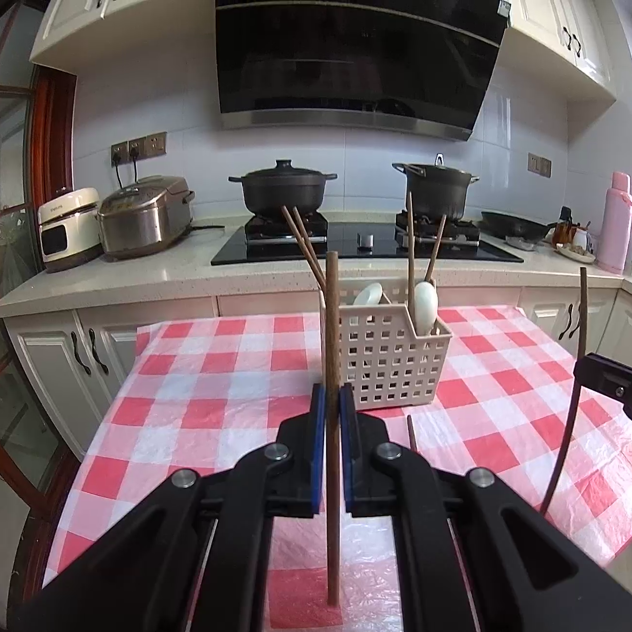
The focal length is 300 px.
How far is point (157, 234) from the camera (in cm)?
69.7
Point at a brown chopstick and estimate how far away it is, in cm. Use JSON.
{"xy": [430, 271], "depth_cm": 36.8}
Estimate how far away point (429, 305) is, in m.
0.348
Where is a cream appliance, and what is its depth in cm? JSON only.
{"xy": [79, 249], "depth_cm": 65.7}
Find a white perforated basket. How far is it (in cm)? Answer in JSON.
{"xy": [392, 367], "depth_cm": 33.2}
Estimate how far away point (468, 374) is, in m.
0.426
